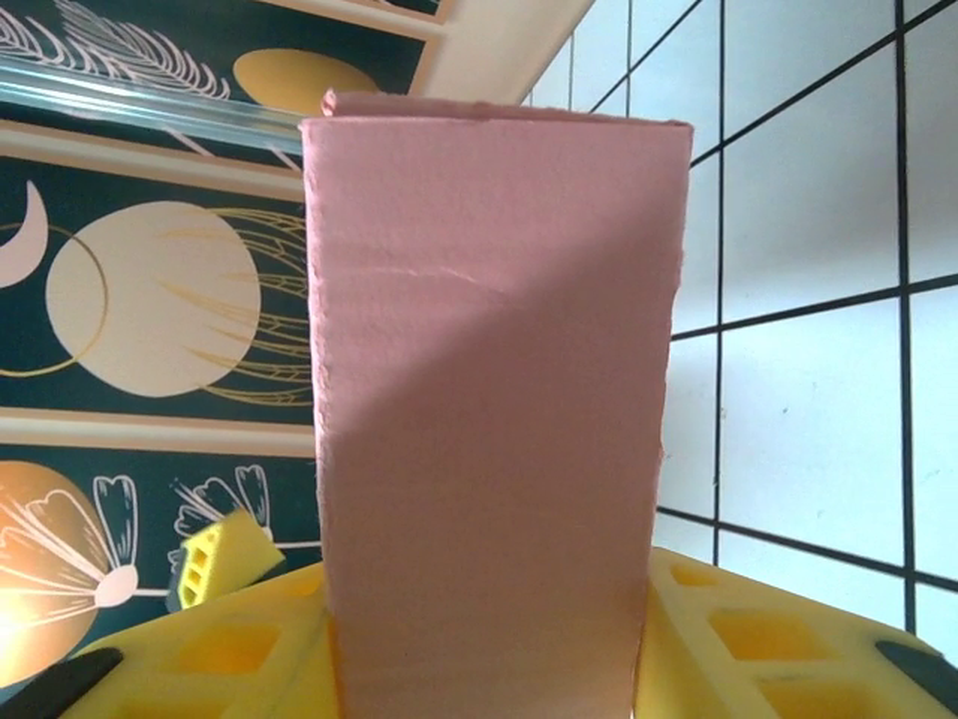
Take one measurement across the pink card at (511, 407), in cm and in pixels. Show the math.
Real size: about 4.1 cm
Edges: (318, 407), (662, 407)
Size in pixels = 662 - 318 = 344 px
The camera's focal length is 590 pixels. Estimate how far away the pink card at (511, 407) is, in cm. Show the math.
Distance = focal length * real size / size in pixels = 590 * 4.1 / 344 = 7.0 cm
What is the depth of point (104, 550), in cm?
72.4
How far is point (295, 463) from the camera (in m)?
0.795
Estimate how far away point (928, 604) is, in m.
0.195
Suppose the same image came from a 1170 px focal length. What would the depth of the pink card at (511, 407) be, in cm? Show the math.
Distance = focal length * real size / size in pixels = 1170 * 4.1 / 344 = 13.9 cm
